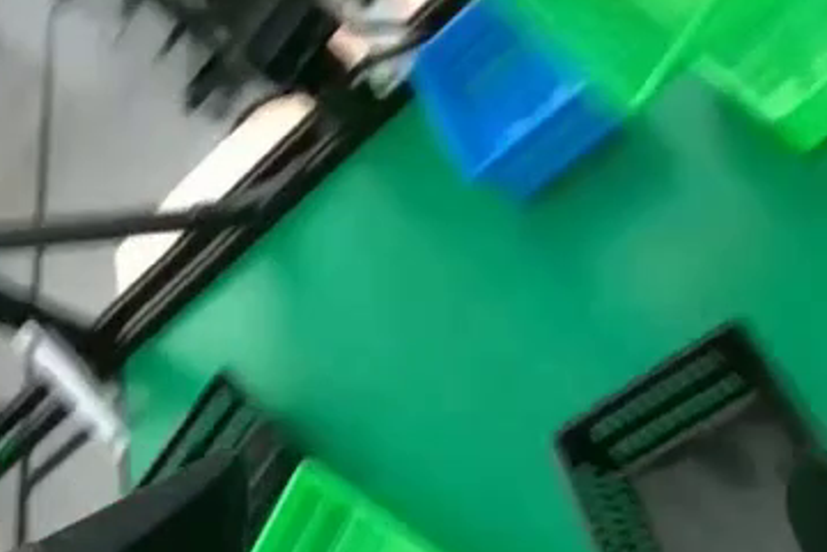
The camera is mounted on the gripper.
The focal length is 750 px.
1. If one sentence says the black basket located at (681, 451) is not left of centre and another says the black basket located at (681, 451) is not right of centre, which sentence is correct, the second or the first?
the first
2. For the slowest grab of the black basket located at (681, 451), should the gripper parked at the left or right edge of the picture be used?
left
